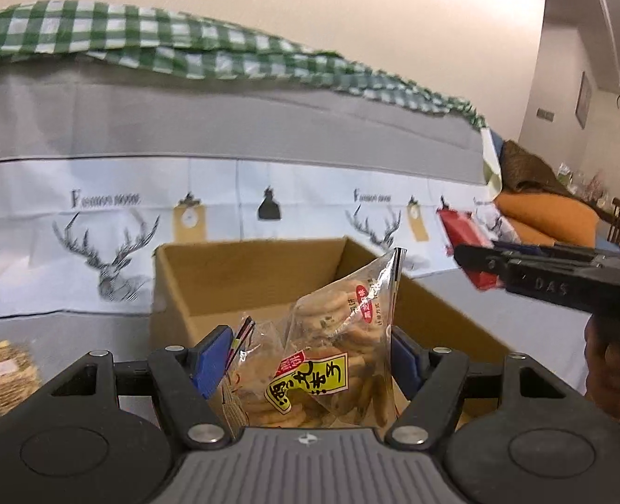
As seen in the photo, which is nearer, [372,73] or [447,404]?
[447,404]

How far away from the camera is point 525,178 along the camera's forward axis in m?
1.209

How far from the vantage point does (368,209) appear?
0.840 meters

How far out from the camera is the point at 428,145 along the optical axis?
997 millimetres

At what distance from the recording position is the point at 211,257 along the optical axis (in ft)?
1.284

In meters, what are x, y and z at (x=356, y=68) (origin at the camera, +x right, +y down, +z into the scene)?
(0.113, -0.448, 0.761)

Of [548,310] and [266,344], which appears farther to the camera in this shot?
[548,310]

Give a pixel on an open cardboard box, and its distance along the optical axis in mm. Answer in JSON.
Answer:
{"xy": [208, 292], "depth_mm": 412}

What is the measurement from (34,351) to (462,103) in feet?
4.339

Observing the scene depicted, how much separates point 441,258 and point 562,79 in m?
2.729

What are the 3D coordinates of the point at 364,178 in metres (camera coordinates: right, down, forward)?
(0.133, -0.180, 0.839)

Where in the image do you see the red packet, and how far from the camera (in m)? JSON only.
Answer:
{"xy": [465, 241], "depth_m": 0.248}

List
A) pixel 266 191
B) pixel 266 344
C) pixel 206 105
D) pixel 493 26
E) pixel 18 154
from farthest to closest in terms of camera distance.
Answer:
pixel 493 26, pixel 266 191, pixel 206 105, pixel 18 154, pixel 266 344

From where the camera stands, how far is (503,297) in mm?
757

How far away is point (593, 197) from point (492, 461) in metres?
3.433

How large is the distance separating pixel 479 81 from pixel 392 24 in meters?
0.649

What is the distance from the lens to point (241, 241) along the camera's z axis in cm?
40.4

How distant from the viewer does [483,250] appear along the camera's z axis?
217mm

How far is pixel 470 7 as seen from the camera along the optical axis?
1088mm
